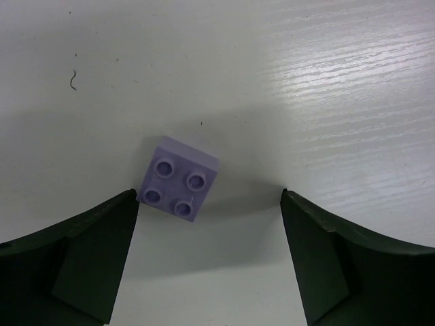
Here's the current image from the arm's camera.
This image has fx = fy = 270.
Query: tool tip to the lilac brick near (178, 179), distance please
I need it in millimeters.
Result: 29
